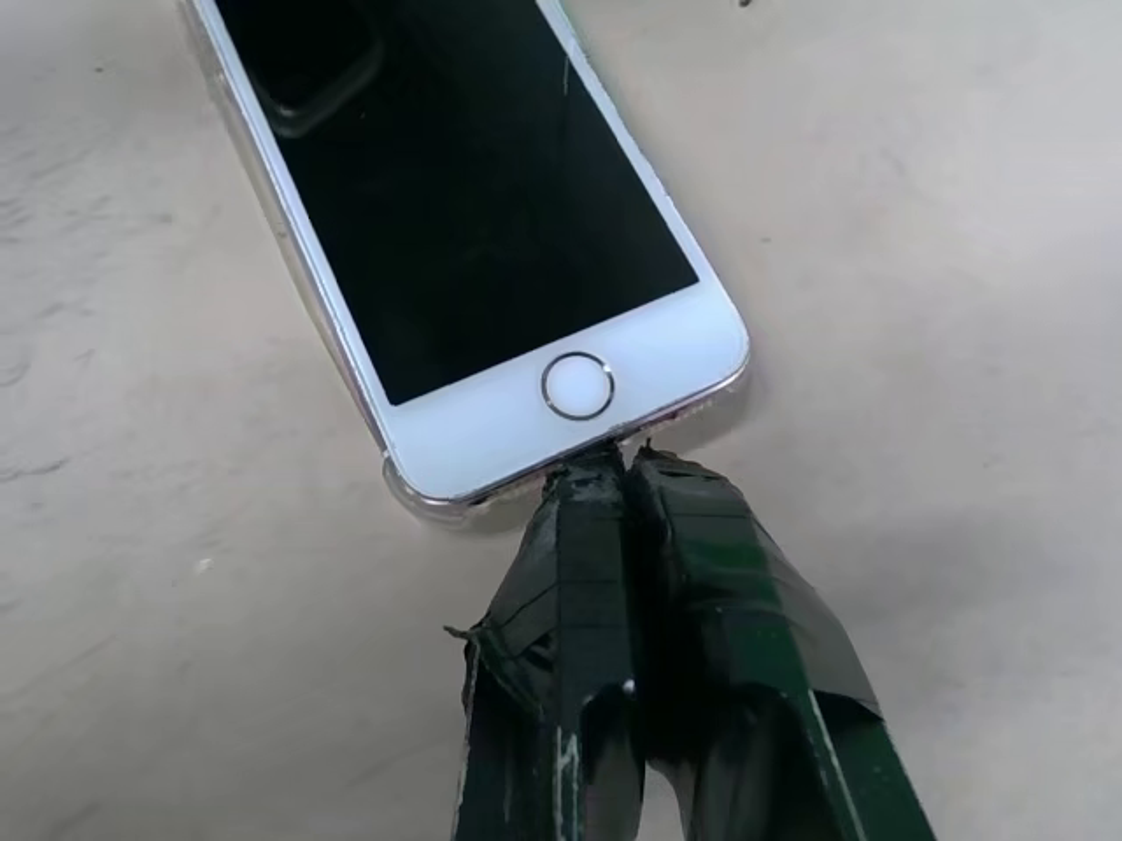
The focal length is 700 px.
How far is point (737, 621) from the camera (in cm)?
6.1
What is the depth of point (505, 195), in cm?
11.2
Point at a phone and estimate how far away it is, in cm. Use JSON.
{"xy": [516, 298], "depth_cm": 10.7}
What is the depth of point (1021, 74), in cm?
14.4
